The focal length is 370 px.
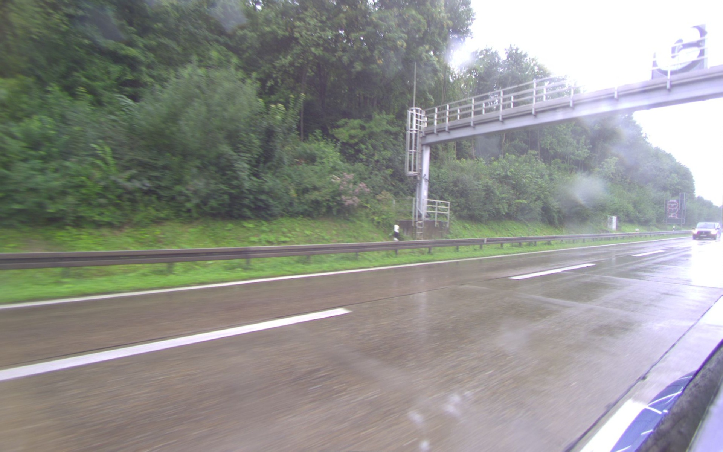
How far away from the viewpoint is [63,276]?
7874mm

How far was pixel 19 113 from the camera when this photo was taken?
12.1m

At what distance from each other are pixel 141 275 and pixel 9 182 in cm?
515

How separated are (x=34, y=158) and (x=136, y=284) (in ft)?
21.6

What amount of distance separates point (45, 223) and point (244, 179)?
605cm

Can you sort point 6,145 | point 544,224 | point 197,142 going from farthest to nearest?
point 544,224 → point 197,142 → point 6,145

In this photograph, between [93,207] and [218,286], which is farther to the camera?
[93,207]

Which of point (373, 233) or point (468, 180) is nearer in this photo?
point (373, 233)

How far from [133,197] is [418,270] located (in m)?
10.0

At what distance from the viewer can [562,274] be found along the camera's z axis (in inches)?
415

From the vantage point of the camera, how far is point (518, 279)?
31.9ft

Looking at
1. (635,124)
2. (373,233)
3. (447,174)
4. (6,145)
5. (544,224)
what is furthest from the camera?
(635,124)

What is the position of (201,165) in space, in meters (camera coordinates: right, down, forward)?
(-6.03, -2.11, 14.54)

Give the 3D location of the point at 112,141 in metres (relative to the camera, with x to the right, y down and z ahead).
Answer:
(-8.19, -2.58, 12.53)

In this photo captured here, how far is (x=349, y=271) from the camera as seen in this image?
1107cm

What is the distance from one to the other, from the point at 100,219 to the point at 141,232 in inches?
48.0

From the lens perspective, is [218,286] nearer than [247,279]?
Yes

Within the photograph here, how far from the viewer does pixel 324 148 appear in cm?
1858

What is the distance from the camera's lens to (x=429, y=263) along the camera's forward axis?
42.7 feet

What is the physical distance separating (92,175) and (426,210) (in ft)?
49.9

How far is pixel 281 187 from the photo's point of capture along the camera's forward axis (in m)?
16.7

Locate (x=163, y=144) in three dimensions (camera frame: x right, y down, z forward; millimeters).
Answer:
(-7804, -3001, 15134)

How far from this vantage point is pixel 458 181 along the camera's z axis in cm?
2548
